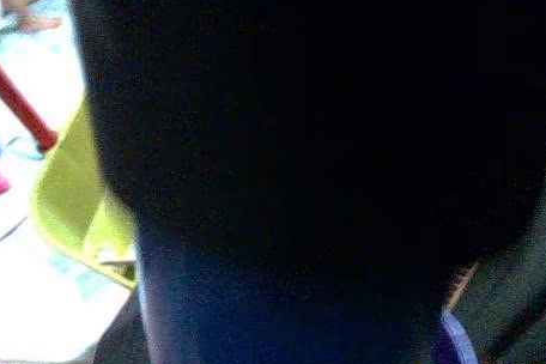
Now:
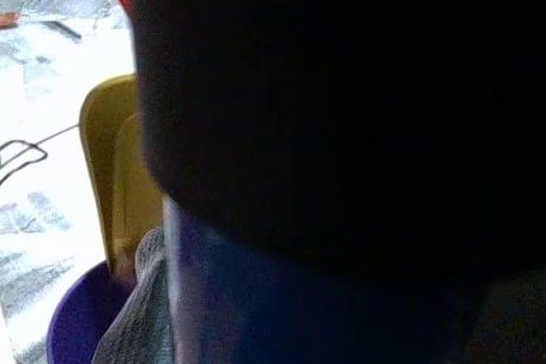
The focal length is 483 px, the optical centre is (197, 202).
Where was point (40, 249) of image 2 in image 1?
hidden
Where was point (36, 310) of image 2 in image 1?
[109, 304]
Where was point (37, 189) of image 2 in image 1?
hidden
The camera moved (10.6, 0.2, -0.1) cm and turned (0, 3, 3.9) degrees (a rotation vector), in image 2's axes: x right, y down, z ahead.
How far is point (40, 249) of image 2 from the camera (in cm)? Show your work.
Match in image 1: hidden, so can't triangulate
Estimated depth ≈ 104.2 cm
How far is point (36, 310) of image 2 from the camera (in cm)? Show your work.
Match in image 1: (109, 304)
Lens distortion: small
Without the rotation = (109, 304) rotated by (0, -3, -3.9) degrees = (90, 312)
Parallax in x = 90 - 36 = 54 px
Pixels from centre = 90 - 197 = -107 px
Depth = (focal length × move right - pixels from centre × move ahead) / parallax = (483 × 10.6 - (-107) × (-0.1)) / 54 = (5119.8 - 10.7) / 54 = 5109.1 / 54 = 94.6 cm
